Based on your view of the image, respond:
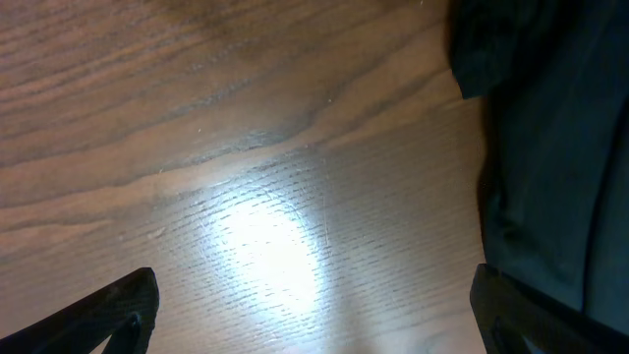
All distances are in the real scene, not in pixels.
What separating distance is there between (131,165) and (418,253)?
196 mm

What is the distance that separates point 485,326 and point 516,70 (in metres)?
0.136

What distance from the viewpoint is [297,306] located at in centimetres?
23.5

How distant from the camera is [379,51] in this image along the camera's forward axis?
175mm

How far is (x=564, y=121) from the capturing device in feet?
0.591

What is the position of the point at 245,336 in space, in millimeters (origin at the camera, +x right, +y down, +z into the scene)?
(-51, 123, 241)

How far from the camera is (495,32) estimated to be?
157 millimetres

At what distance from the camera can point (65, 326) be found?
0.063 metres

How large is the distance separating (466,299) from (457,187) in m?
0.098

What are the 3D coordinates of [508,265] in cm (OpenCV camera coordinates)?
(13.7, 6.2, 22.0)

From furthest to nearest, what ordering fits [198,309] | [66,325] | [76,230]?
[198,309]
[76,230]
[66,325]

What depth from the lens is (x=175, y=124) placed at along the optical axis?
0.594 feet

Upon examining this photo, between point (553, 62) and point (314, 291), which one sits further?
point (314, 291)

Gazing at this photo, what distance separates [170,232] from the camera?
0.675 feet

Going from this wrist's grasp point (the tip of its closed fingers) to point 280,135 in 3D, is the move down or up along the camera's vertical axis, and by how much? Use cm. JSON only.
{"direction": "up", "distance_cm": 5.9}

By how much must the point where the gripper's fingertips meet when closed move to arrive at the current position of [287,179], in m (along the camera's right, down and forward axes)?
(-0.015, -0.032, 0.104)

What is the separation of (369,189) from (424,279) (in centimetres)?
8.8

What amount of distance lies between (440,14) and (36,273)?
296mm

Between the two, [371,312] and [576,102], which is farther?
[371,312]

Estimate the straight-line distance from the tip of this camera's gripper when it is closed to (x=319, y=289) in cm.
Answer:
14.4

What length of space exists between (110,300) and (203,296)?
163 millimetres

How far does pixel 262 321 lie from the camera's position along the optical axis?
0.237 m

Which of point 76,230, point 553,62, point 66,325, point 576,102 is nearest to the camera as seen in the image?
point 66,325

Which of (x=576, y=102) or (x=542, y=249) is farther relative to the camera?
(x=542, y=249)

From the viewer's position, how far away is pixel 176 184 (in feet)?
0.637

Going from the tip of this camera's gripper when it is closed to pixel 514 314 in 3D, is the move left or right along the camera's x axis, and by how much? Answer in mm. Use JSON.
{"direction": "right", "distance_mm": 47}

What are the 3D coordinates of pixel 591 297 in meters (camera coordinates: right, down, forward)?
(0.205, 0.089, 0.232)
